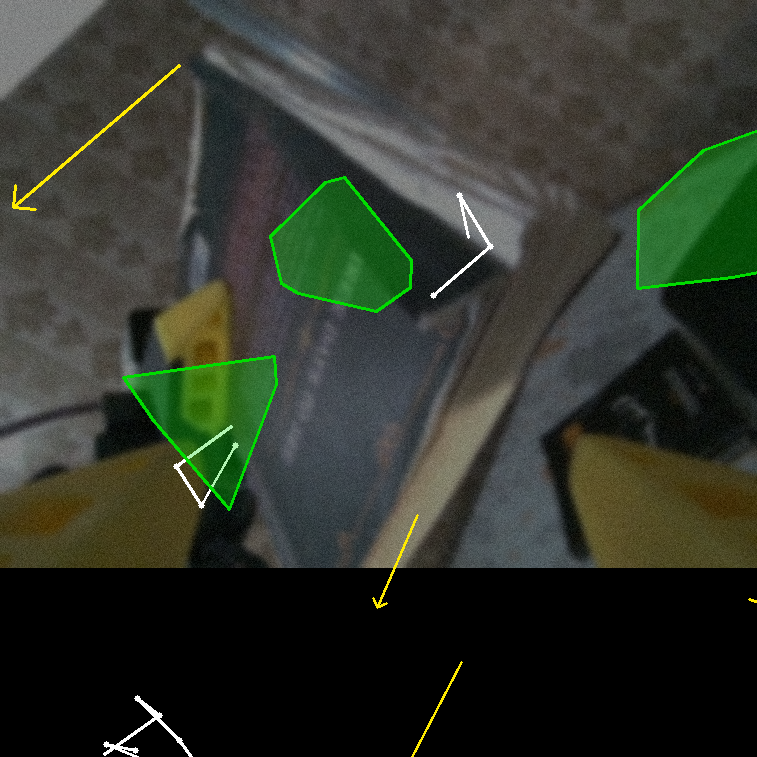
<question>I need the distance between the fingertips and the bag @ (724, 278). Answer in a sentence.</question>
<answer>The gap between the jaw tips and the bag @ (724, 278) is about 355 millimeters.</answer>
